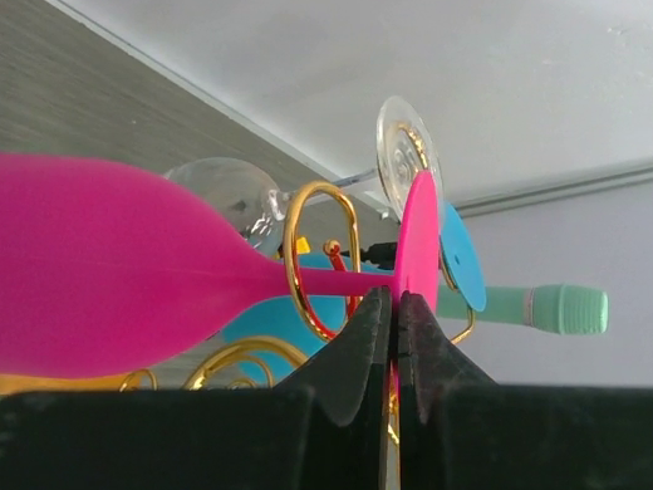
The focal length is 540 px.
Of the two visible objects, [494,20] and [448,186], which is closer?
[494,20]

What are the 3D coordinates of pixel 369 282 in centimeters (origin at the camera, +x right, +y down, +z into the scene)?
(1.2, 1.0, 15.1)

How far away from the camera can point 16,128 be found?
47.0 cm

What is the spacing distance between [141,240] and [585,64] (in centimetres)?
65.0

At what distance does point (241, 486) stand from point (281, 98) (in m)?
0.709

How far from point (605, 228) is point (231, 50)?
0.731 meters

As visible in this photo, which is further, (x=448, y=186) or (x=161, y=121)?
(x=448, y=186)

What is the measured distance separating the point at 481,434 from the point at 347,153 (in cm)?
85.0

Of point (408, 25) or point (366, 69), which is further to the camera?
point (366, 69)

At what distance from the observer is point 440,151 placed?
866 mm

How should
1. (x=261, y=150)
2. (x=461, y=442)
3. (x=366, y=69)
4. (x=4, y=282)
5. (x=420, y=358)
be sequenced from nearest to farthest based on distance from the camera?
(x=461, y=442) → (x=420, y=358) → (x=4, y=282) → (x=366, y=69) → (x=261, y=150)

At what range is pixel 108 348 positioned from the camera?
5.74 inches

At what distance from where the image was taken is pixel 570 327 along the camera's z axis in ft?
1.470

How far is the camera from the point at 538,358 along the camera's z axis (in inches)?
37.95

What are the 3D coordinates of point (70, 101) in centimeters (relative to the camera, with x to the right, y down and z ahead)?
(-22.6, -12.9, 51.4)

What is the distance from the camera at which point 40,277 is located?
0.453ft

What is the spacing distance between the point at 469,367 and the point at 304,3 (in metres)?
0.528

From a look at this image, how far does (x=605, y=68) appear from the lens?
2.095 ft

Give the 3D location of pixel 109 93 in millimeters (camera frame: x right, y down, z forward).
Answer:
(-207, -147, 552)

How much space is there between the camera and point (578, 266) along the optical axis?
37.83 inches

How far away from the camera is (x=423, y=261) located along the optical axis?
158 millimetres

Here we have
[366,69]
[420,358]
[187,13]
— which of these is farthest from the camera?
[366,69]

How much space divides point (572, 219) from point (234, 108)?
656mm
